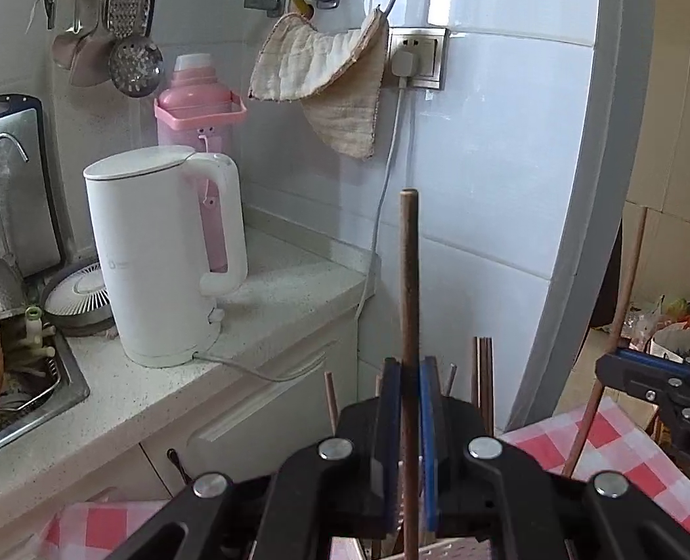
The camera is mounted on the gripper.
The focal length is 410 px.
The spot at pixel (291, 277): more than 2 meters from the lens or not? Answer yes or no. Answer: no
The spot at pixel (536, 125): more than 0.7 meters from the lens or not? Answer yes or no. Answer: no
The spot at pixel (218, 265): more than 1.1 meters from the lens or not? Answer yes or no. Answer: no
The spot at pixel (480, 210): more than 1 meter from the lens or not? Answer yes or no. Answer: no
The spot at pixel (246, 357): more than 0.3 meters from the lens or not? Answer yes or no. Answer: yes
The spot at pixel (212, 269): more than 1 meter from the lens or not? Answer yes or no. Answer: no
